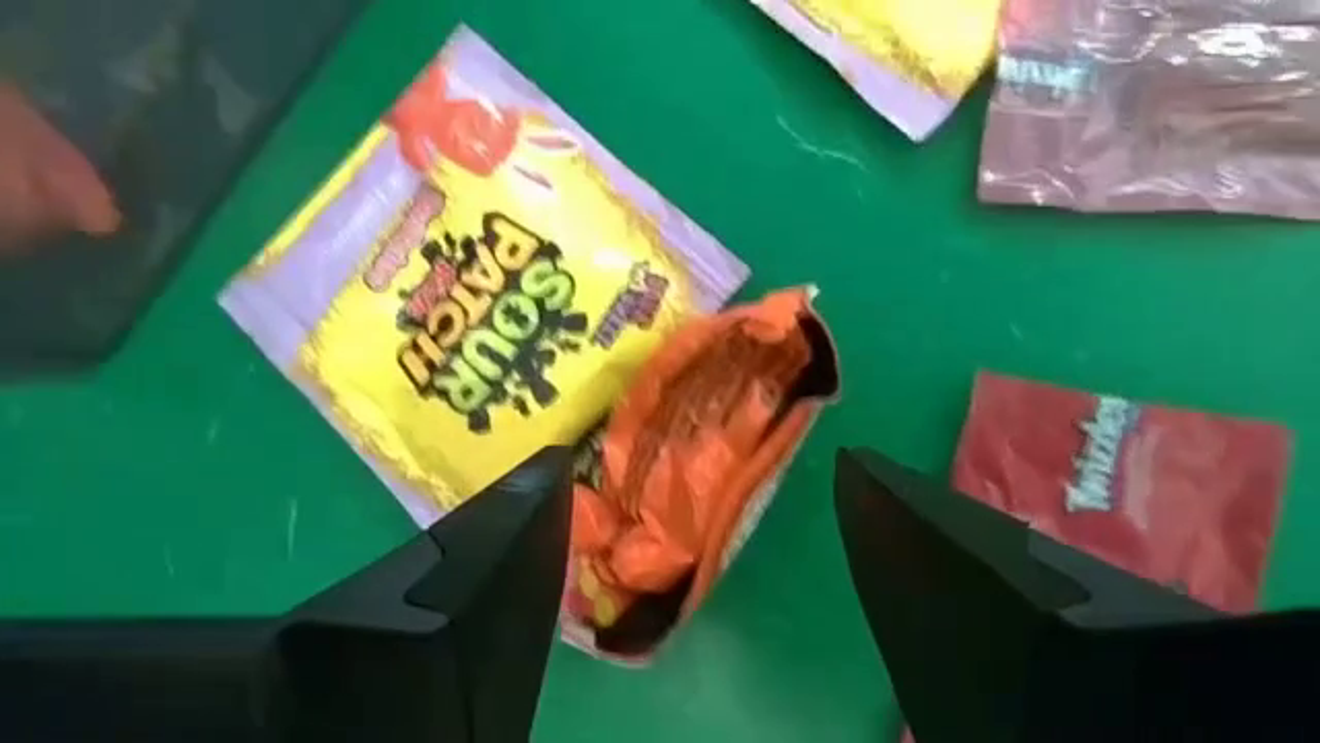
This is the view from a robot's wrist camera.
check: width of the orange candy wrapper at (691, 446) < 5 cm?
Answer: Yes.
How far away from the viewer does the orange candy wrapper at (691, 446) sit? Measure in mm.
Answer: 127
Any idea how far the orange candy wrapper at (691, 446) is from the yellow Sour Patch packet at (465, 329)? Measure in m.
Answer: 0.052
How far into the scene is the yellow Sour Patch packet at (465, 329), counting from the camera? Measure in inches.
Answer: 5.4
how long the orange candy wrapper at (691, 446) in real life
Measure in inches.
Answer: 3.1
